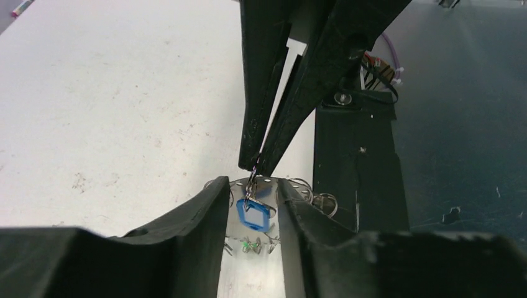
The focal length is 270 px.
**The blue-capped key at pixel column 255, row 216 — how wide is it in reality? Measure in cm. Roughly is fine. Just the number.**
2

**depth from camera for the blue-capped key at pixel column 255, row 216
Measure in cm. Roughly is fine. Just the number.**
17

